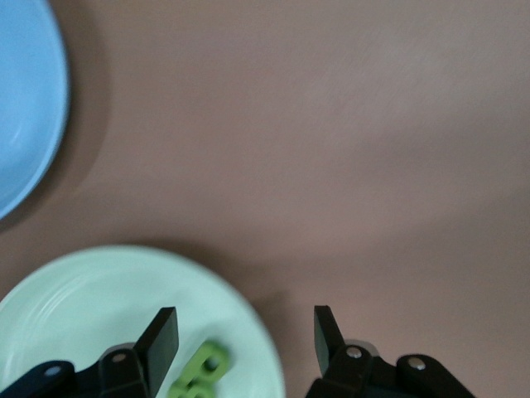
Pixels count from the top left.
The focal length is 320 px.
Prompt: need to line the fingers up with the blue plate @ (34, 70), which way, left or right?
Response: Left.

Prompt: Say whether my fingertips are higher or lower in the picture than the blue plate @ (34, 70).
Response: Lower.

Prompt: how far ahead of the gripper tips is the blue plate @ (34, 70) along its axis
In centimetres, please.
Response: 6 cm.

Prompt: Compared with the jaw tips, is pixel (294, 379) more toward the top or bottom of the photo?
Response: Bottom.

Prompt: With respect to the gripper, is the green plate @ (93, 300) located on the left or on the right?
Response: Left.

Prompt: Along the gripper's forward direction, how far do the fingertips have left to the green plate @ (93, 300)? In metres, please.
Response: 0.05 m.

